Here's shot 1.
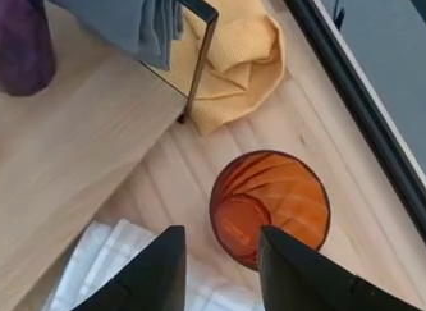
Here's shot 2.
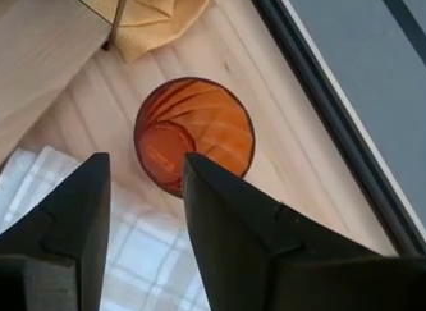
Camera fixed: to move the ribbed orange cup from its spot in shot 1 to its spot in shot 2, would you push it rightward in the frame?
No.

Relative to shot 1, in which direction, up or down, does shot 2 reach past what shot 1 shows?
Down.

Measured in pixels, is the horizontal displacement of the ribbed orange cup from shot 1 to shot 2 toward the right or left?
Left.

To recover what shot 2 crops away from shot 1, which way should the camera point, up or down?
Up.

